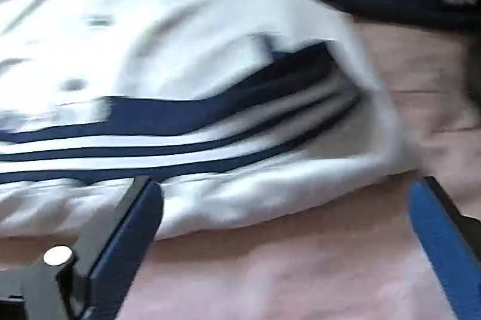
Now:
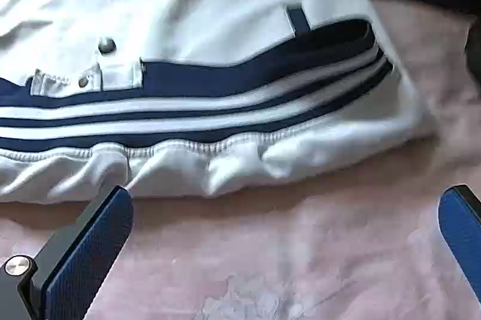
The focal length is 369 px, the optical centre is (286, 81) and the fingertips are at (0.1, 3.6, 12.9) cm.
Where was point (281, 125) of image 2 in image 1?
[237, 163]
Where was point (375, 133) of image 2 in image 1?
[345, 170]
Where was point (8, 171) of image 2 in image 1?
out of view
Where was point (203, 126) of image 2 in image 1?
[156, 163]
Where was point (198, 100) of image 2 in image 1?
[153, 137]
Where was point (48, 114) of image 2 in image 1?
[11, 148]
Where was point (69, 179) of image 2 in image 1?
[21, 213]
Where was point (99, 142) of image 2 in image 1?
[54, 177]
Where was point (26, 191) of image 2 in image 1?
out of view
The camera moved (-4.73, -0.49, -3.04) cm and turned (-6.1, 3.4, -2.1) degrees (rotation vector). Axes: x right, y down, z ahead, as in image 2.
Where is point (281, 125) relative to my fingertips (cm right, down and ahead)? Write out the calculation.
Same point in image 1: (237, 163)
Lens distortion: small
Without the rotation = (237, 163) rotated by (6.1, -3.4, 2.1) degrees = (213, 121)
Parallax in x = 213 - 281 = -68 px
Pixels from centre = 213 - 286 = -73 px
Depth = (focal length * move right - pixels from centre * move ahead) / parallax = (369 * (-4.73) - (-73) * (-3.04)) / (-68) = (-1745.37 - 221.92) / (-68) = -1967.29 / (-68) = 28.9 cm
Right of the camera = (x - centre x) * depth / focal length = (281 - 286) * 28.9 / 369 = -0.4 cm
Down from the camera = (y - centre y) * depth / focal length = (125 - 81) * 28.9 / 369 = 3.4 cm
From the fingertips = (right, down, depth) - fingertips = (-0.4, 3.4, 28.9) - (0.1, 3.6, 12.9) = (-0.5, -0.2, 16.0) cm
Between the fingers? no
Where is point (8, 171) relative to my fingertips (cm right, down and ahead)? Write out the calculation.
Same point in image 1: out of view, so can't triangulate
Estimated depth ≈ 21.9 cm
Right of the camera ≈ -21.6 cm
Down from the camera ≈ 7.0 cm
From the fingertips = (right, down, depth) - fingertips = (-21.6, 7.0, 21.9) - (0.1, 3.6, 12.9) = (-21.7, 3.4, 9.0) cm
Between the fingers? no
